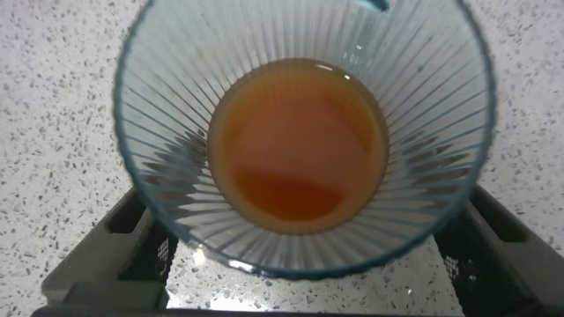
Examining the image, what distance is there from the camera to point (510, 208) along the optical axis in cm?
15.7

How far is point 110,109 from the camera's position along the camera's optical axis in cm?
18.0

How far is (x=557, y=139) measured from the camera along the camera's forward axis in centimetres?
16.4

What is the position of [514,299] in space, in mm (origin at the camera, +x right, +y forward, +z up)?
(55, 66, -32)

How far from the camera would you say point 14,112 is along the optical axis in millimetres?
183

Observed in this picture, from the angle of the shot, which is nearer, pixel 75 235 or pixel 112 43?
pixel 75 235

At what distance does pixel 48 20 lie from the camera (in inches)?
7.69

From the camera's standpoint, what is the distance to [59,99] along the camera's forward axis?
0.183m

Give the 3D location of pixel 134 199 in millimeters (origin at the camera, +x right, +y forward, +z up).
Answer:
(-44, 86, -11)

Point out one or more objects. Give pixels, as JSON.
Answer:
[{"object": "cup", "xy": [304, 132]}]

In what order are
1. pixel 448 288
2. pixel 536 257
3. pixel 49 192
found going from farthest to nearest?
pixel 49 192 → pixel 448 288 → pixel 536 257

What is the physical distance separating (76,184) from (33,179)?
28 millimetres

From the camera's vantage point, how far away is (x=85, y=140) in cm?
17.7

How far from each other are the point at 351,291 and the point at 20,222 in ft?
0.644

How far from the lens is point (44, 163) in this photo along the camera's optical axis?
0.175 m

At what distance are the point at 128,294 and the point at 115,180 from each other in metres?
0.129

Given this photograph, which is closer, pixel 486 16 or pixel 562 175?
pixel 562 175

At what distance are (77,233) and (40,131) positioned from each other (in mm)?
71
